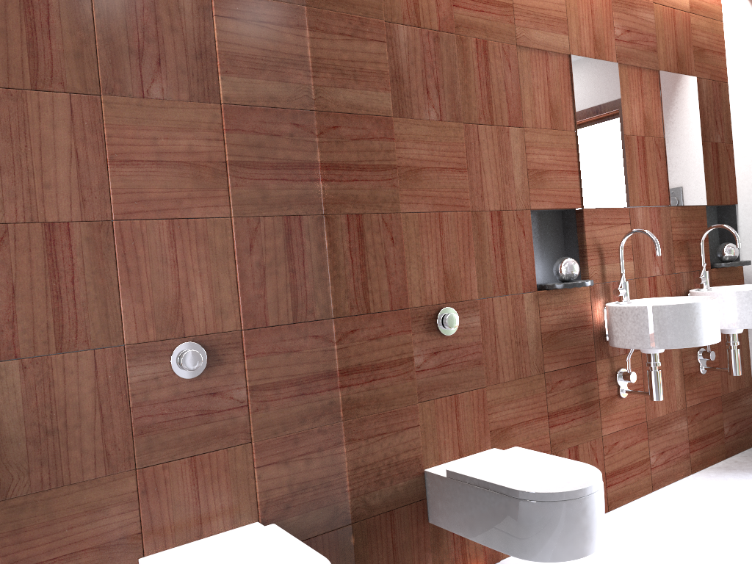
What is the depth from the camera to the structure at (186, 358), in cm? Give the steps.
Opposite edges: (189, 341), (189, 379)
True size parallel to the image plane ≈ 9.9 cm
Apparent size = 379 - 341 = 38 px
Focal length ≈ 650 px
Depth = focal length * true size / apparent size = 650 * 9.9 / 38 = 169.3 cm
